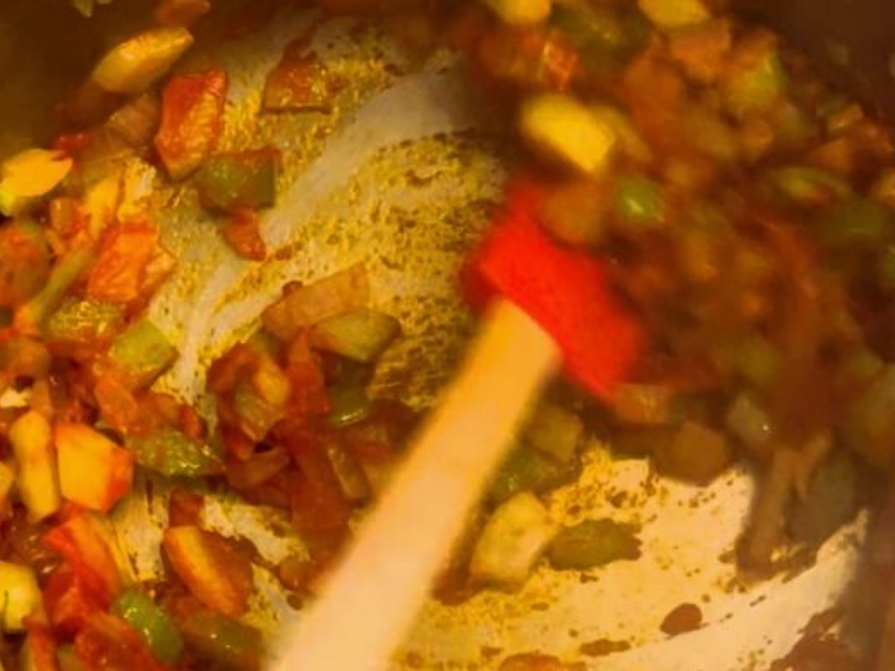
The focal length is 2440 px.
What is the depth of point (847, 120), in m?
0.518
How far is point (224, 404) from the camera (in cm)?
53.4
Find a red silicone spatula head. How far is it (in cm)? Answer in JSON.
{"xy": [555, 296], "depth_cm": 52.2}
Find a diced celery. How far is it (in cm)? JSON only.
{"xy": [35, 465], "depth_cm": 51.1}
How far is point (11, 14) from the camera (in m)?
0.478
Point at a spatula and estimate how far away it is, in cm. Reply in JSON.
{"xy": [389, 570], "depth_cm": 49.7}
